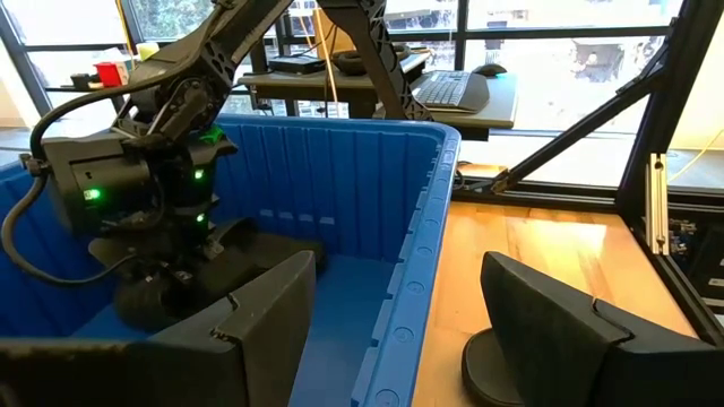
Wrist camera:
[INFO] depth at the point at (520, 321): 8.4cm
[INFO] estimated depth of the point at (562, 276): 49.4cm
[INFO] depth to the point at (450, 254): 55.1cm
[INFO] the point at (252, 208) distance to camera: 43.9cm
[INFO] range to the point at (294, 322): 8.6cm
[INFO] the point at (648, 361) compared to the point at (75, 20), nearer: the point at (648, 361)
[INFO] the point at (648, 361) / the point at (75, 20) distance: 487.5cm
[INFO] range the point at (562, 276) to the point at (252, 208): 41.7cm
